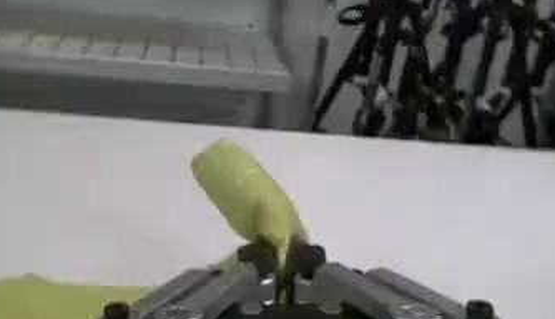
pixel [165, 60] camera range: 1063 millimetres
pixel [467, 65] range from camera: 1324 millimetres
point-to-point distance pixel [165, 60]–pixel [540, 281]: 804 millimetres
farther target (pixel [206, 49], pixel [123, 110]): pixel [123, 110]
pixel [376, 98] to pixel [123, 110] straight line: 633 millimetres
